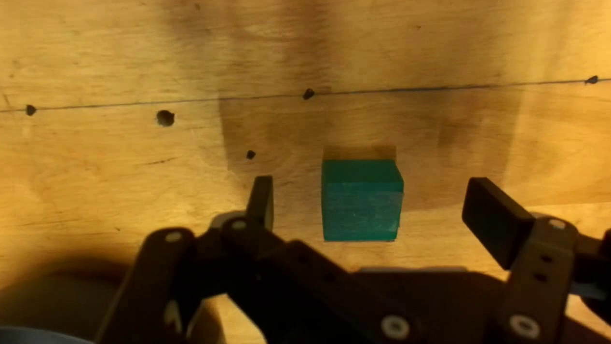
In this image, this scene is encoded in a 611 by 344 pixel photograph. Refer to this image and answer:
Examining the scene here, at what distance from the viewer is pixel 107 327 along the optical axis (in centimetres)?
7.5

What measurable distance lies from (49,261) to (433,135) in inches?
9.83

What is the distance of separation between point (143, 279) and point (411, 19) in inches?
6.19

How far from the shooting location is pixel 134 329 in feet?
0.24

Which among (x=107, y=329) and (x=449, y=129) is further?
(x=449, y=129)

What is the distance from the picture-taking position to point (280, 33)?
6.77 inches

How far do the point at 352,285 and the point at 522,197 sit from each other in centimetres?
17.5

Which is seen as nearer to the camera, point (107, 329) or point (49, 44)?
point (107, 329)

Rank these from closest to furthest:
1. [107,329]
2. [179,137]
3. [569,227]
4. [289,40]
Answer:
[107,329], [569,227], [289,40], [179,137]

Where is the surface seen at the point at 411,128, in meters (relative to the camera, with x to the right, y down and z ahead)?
(0.057, -0.024, 0.192)

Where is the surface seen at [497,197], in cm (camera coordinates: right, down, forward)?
(7.5, 1.0, 13.7)

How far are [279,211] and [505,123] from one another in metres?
0.14

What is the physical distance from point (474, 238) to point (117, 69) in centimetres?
22.6

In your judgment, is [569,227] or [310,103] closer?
[569,227]

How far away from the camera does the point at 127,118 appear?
189 mm

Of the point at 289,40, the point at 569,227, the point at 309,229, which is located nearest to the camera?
the point at 569,227

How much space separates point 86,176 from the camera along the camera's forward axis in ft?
0.67

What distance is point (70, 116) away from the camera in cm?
18.9

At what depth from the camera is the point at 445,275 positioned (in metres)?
0.10

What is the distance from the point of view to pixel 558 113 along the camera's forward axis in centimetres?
18.8

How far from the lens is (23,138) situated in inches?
7.64

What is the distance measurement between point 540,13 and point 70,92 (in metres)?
0.24

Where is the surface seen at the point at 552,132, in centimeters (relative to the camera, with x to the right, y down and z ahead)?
(13.5, -2.2, 19.2)
